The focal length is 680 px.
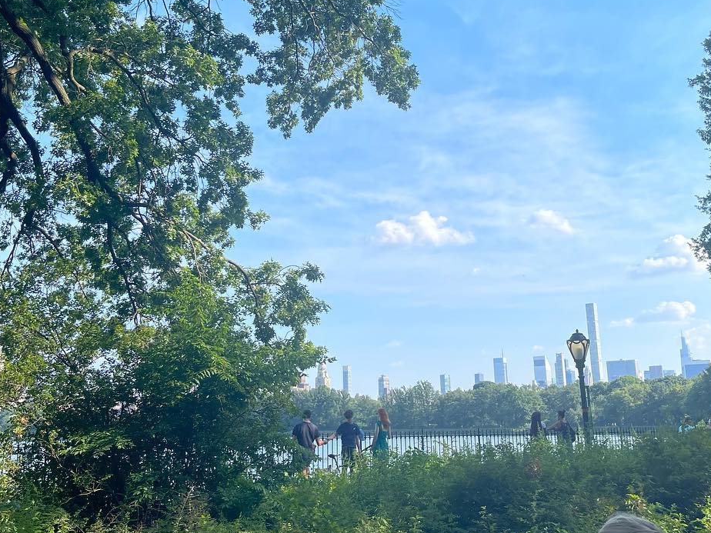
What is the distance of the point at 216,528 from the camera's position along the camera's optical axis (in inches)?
297

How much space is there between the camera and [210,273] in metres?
16.2

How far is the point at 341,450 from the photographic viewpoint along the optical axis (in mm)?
17166

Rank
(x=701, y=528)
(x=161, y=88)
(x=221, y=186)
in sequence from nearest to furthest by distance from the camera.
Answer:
1. (x=701, y=528)
2. (x=161, y=88)
3. (x=221, y=186)

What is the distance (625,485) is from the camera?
1131 cm

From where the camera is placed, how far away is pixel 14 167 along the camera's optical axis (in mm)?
12923

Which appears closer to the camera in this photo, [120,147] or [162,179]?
[120,147]

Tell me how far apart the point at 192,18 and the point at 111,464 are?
9494 mm

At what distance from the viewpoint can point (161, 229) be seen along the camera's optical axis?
45.3 ft

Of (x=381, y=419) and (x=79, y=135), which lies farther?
(x=381, y=419)

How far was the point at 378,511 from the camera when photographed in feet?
30.4

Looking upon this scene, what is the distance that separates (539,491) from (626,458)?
270 cm

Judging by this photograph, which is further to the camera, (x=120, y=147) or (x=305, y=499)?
(x=120, y=147)

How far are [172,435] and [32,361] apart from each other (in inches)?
94.1

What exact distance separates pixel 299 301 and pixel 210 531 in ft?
40.0

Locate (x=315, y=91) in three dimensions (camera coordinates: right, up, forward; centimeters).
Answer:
(-102, 448, 1711)

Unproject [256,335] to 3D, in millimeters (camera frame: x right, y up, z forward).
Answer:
(-2644, -1820, 18334)

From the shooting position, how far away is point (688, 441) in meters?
12.9

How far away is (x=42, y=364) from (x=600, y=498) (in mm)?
8524

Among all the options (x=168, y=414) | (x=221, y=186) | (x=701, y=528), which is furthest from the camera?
(x=221, y=186)

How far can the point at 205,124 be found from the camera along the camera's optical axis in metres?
14.0

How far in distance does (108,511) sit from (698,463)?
382 inches

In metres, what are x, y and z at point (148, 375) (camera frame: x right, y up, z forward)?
(-3.21, -1.67, 10.67)
